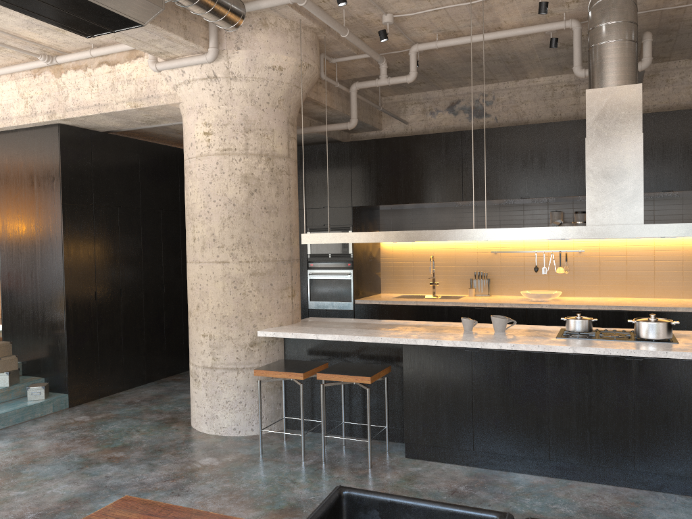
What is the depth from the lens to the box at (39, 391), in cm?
622.9
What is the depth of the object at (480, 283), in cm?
804.7
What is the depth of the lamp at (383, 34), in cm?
551.5
